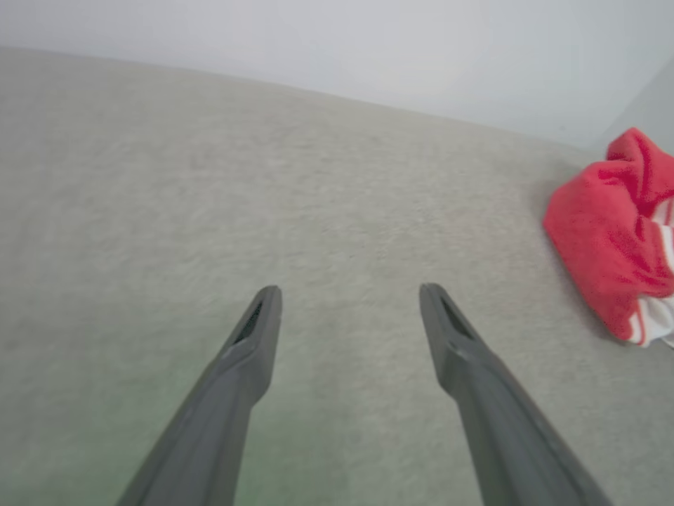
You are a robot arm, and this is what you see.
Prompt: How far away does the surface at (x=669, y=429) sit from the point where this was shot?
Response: About 180 millimetres.

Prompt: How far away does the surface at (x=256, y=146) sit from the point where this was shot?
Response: Depth: 236 millimetres.

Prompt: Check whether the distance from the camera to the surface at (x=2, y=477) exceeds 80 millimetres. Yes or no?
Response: Yes

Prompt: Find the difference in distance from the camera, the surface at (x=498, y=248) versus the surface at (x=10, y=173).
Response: The surface at (x=498, y=248) sits 48 millimetres further back.

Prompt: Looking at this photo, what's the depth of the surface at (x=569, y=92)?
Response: Estimated at 551 millimetres.

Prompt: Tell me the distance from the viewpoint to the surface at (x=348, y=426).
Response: I'd estimate 141 millimetres.

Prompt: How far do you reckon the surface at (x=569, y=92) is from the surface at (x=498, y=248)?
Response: ~502 millimetres

